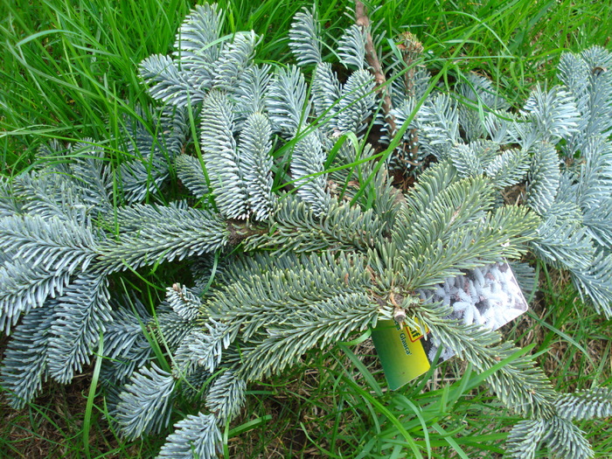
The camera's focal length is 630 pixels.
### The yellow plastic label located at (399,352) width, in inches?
about 1.4 inches

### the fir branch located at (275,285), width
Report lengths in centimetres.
about 4.8 centimetres

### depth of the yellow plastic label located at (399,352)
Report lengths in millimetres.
about 501 millimetres

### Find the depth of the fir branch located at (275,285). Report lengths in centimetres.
about 45.0 centimetres

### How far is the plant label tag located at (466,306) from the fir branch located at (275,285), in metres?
about 0.156 metres

